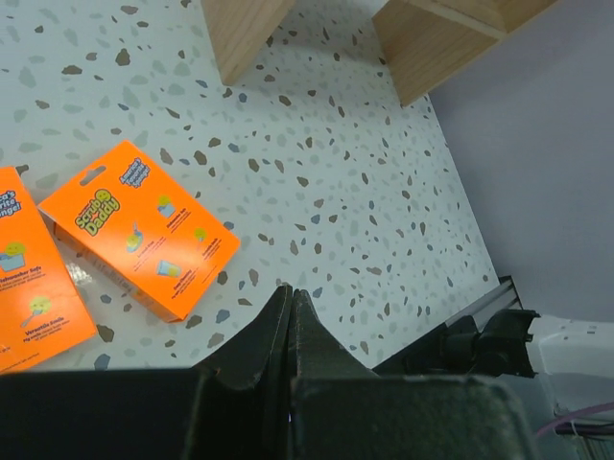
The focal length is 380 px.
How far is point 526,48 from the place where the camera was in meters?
0.683

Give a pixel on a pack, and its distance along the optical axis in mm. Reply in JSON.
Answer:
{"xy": [139, 230], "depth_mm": 338}

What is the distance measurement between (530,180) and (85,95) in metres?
0.744

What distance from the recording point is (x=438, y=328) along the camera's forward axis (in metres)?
0.617

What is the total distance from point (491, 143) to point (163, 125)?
637 mm

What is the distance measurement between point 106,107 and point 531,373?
59.0 centimetres

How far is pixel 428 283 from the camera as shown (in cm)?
63.3

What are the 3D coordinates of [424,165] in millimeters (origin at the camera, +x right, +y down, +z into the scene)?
(216, -132, 724)

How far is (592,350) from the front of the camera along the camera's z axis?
41.7cm

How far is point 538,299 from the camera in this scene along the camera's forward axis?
0.760 m

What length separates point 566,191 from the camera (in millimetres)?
683

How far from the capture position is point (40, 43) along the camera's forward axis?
37.1 centimetres

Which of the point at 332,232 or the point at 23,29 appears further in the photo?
the point at 332,232

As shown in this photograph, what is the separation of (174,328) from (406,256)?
38.6 centimetres

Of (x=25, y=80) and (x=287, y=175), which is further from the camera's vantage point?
(x=287, y=175)

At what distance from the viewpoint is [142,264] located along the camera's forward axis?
33.2cm

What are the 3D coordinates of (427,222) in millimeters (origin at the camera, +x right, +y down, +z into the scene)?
(208, -19, 679)

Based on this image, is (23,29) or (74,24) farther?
(74,24)
